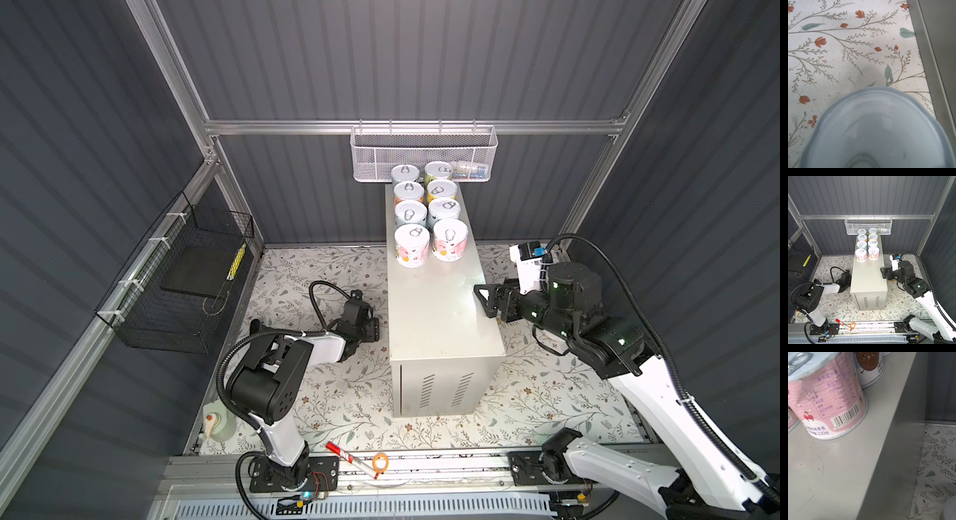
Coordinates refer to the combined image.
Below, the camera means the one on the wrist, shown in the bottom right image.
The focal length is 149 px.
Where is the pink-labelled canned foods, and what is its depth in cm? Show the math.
Position in the image: (819, 386)
Opposite edges: (792, 409), (855, 365)
Apparent size = √((855 − 792)² + (409 − 365)²) = 77 px
Actual size ≈ 6.4 cm
Distance from the camera = focal length × actual size ÷ apparent size = 149 × 6.4 ÷ 77 = 12.4 cm
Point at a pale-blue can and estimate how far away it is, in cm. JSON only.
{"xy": [867, 354], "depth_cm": 16.4}
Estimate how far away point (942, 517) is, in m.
0.344
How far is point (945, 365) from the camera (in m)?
0.449
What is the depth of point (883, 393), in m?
0.170
